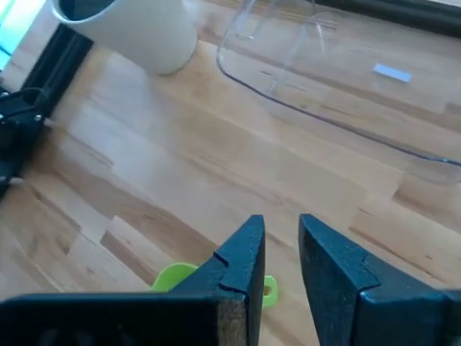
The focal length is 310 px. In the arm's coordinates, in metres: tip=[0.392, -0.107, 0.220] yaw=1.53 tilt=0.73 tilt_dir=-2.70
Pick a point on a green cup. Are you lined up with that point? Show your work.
Green cup: pixel (177, 270)
Where the gripper would land if lowered vertically: (351, 249)
Gap right in the image ≈ -0.179 m
Gap up in the image ≈ -0.022 m
Image right, in the arm's axes = (cos(yaw), sin(yaw)) = (cos(1.53), sin(1.53)) = (0.041, 0.999)
Image up, in the arm's axes = (-sin(yaw), cos(yaw)) = (-0.999, 0.041)
Move = gap right * image right + gap up * image up = -0.179 * (0.041, 0.999) + (-0.022) * (-0.999, 0.041) = (0.015, -0.180) m
Goal = tip + move = (0.392, -0.107) + (0.015, -0.180) = (0.407, -0.287) m
Length of the move = sqrt(0.015^2 + (-0.180)^2) = 0.181 m
Lined up (within 0.02 m)? 0.181 >= 0.02, so no
